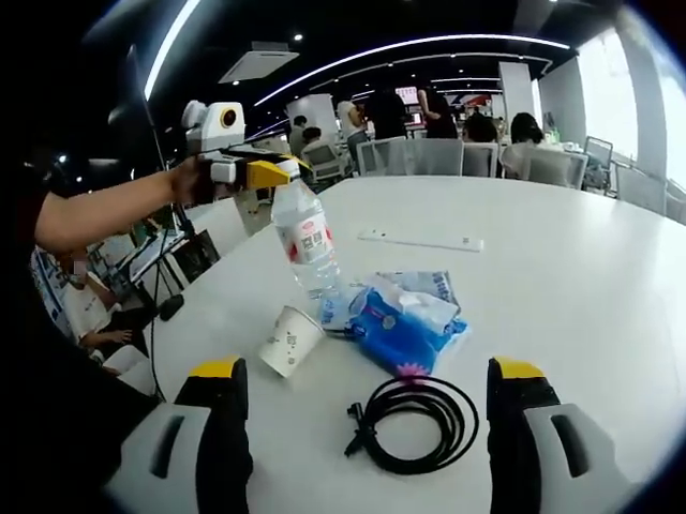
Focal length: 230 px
**Question:** Out of the spot at (x=504, y=124) and the spot at (x=208, y=225), which is closer in?
A: the spot at (x=504, y=124) B: the spot at (x=208, y=225)
**Answer:** B: the spot at (x=208, y=225)

**Question:** Which is nearer to the camera, would you say: the spot at (x=300, y=242) or the spot at (x=429, y=265)?
A: the spot at (x=429, y=265) B: the spot at (x=300, y=242)
**Answer:** B: the spot at (x=300, y=242)

**Question:** Need depth of the spot at (x=359, y=189) from the camera.
A: 102 cm B: 63 cm
**Answer:** A: 102 cm

**Question:** Which is further off, the spot at (x=446, y=381) or the spot at (x=240, y=221)?
A: the spot at (x=446, y=381) B: the spot at (x=240, y=221)
**Answer:** B: the spot at (x=240, y=221)

**Question:** Checking: how far is the spot at (x=504, y=124) from the spot at (x=359, y=189)?
A: 1021 cm B: 471 cm
**Answer:** B: 471 cm

